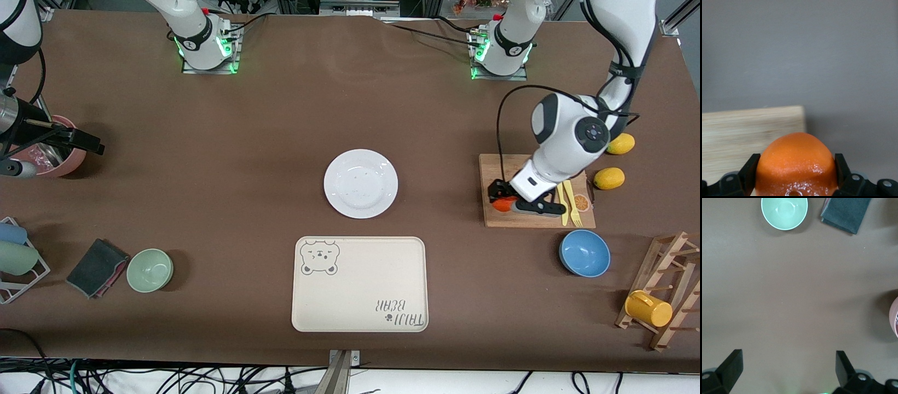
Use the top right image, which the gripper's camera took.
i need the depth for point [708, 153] 9.4 inches.
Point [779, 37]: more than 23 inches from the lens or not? Nope.
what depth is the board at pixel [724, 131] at 9.4 inches.
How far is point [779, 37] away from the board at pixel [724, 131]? 6.6 inches.
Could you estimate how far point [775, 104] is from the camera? 10.1 inches.
